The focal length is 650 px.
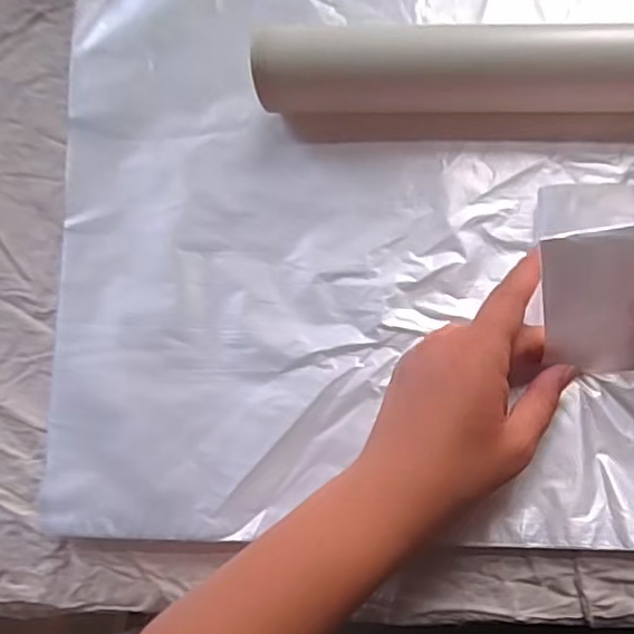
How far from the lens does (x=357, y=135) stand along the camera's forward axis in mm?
369

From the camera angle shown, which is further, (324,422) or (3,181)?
(3,181)

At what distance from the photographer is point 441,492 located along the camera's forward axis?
0.844 feet

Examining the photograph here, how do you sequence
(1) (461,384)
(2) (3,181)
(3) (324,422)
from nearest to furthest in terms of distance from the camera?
(1) (461,384), (3) (324,422), (2) (3,181)

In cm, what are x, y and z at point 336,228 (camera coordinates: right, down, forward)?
(1.6, -4.4, 36.1)

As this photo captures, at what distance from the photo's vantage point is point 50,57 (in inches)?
17.24

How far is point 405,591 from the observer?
0.311 meters

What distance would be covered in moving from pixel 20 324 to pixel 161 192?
10.7cm

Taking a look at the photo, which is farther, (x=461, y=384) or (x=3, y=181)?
(x=3, y=181)

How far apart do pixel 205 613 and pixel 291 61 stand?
0.264 m

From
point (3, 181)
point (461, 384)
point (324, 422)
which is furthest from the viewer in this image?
point (3, 181)

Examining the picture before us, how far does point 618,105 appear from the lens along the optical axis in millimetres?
339

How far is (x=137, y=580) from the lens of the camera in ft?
1.163

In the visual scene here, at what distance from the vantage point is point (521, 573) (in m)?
0.297

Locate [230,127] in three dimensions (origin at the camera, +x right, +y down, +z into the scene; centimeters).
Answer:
(-3.9, -9.8, 39.0)

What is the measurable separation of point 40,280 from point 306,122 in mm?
171

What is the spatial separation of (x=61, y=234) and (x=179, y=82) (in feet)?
0.344

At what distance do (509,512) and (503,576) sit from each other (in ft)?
0.115

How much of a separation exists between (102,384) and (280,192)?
13.8cm

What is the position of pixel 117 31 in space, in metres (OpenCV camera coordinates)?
(-0.099, -0.149, 0.413)

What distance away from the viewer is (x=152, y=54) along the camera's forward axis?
1.332ft

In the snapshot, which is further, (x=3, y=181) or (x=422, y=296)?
(x=3, y=181)

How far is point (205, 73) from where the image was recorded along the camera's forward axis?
39.5cm
